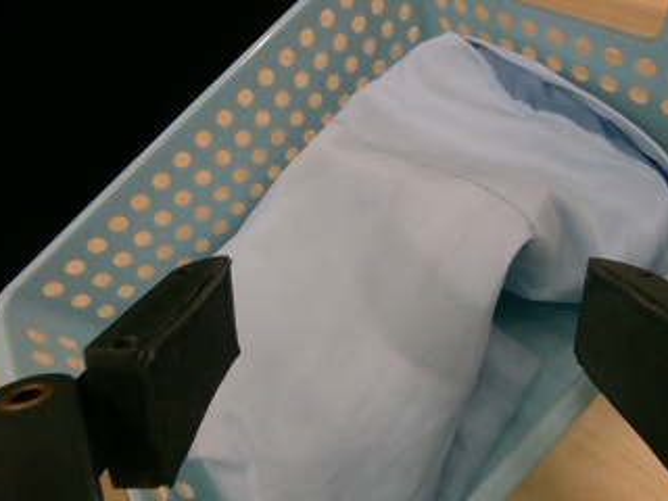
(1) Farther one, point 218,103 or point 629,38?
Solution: Point 218,103
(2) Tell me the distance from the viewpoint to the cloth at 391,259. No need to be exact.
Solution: 6 inches
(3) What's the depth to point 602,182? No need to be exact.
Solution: 7 inches
